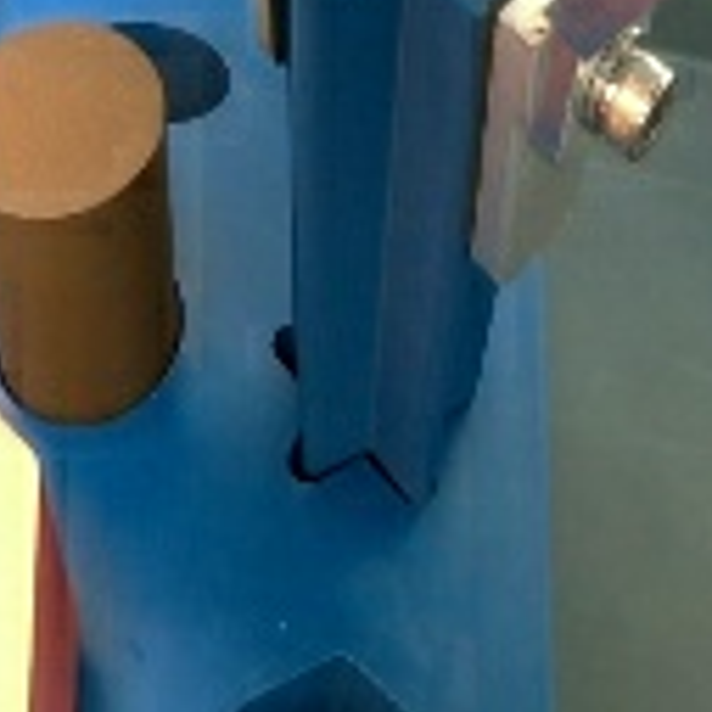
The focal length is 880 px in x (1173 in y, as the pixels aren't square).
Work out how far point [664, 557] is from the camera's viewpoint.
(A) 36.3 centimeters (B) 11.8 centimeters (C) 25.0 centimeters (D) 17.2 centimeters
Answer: C
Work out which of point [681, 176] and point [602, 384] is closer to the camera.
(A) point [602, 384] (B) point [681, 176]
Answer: A
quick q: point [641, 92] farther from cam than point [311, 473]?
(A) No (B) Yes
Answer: A
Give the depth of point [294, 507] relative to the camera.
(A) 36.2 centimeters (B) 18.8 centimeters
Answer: B
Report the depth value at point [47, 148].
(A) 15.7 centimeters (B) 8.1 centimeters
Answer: A
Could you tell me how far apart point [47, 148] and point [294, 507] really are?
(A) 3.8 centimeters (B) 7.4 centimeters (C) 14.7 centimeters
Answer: B
